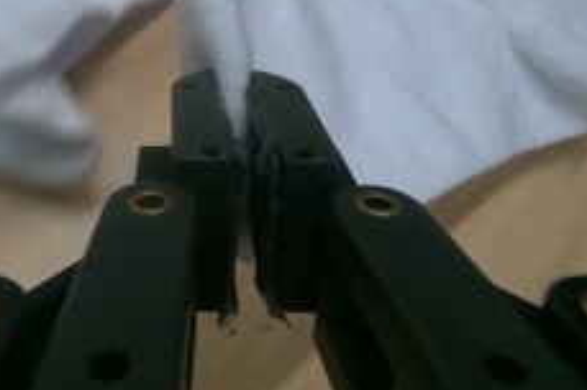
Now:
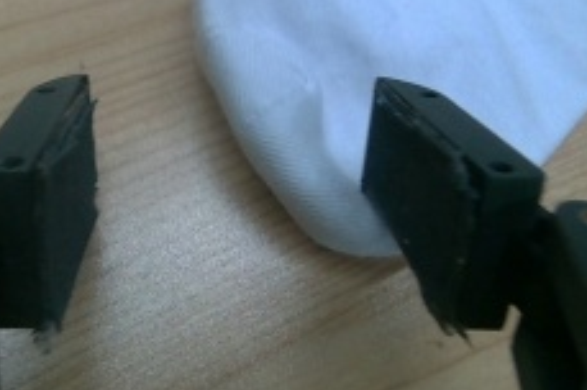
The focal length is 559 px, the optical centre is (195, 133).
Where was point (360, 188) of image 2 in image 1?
moved
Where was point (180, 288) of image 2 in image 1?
out of view
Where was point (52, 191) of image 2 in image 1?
on the gripper
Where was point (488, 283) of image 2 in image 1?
on the gripper
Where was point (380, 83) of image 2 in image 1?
on the gripper
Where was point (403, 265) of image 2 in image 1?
on the gripper
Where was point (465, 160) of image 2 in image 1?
on the gripper
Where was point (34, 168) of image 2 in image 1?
on the gripper
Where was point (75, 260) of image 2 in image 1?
on the gripper
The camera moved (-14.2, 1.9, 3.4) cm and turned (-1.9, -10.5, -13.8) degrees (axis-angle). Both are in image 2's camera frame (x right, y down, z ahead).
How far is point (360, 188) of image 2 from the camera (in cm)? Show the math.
Same point in image 1: it moved, so can't triangulate
Estimated depth ~ 9.8 cm
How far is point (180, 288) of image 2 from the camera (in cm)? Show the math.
Same point in image 1: out of view, so can't triangulate
Estimated depth ~ 10.4 cm
